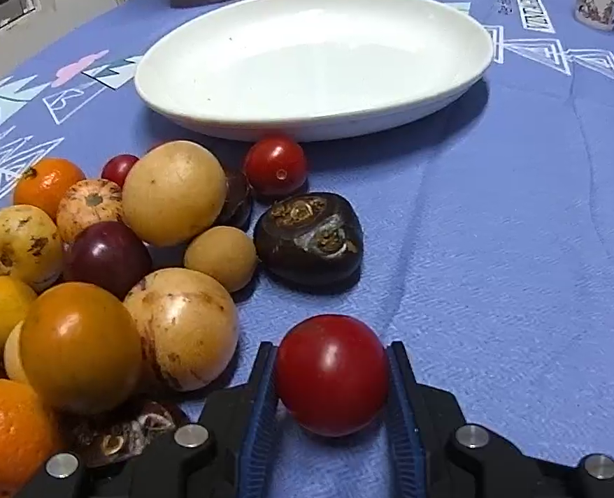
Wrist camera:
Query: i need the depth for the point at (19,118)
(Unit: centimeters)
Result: 35.1 cm
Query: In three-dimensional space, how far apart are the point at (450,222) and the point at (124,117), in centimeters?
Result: 25.1 cm
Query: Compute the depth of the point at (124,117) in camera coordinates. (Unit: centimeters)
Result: 30.0 cm
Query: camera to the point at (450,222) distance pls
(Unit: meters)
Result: 0.186 m
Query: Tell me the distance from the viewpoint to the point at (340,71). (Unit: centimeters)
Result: 29.1 cm
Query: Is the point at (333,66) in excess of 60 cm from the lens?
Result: no
